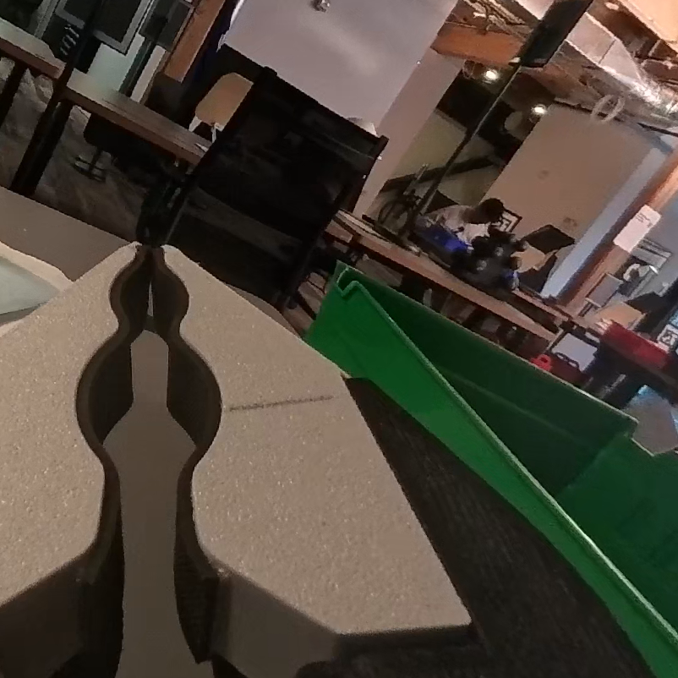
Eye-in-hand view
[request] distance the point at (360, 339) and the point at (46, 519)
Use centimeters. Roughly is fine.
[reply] 25 cm
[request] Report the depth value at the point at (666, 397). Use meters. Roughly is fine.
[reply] 4.55 m
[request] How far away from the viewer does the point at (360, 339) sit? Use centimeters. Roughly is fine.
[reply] 32 cm
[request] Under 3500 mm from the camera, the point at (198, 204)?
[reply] Yes
